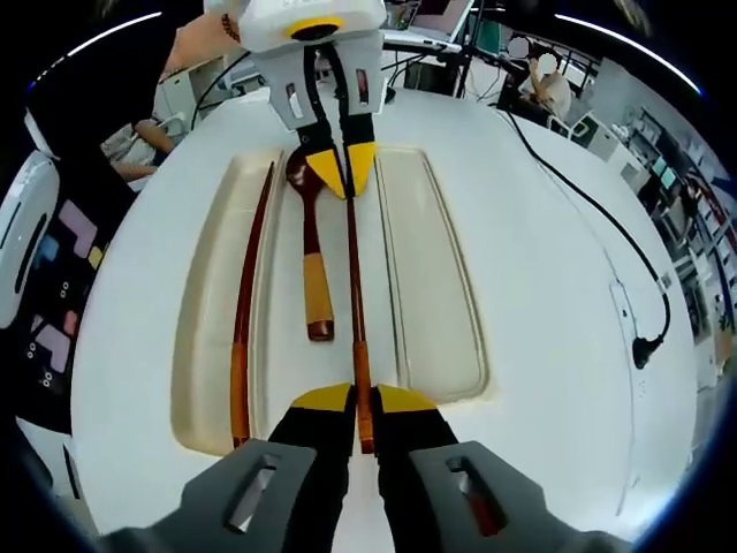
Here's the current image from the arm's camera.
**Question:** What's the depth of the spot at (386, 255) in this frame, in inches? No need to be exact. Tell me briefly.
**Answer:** From the lens, the spot at (386, 255) is about 6 in away.

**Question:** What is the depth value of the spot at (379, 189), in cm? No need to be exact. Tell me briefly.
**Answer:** The spot at (379, 189) sits 20 cm from the camera.

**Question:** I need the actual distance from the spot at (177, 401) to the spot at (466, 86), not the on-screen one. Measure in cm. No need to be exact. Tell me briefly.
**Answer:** As the crow flies, the spot at (177, 401) to the spot at (466, 86) is 192 cm.

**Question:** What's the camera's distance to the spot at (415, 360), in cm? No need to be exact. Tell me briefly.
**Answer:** The spot at (415, 360) appears at a camera distance of 13 cm.

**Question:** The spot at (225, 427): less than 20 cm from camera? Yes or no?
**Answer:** Yes.

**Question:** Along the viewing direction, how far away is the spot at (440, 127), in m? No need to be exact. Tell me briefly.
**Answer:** The spot at (440, 127) sits 0.28 m from the camera.

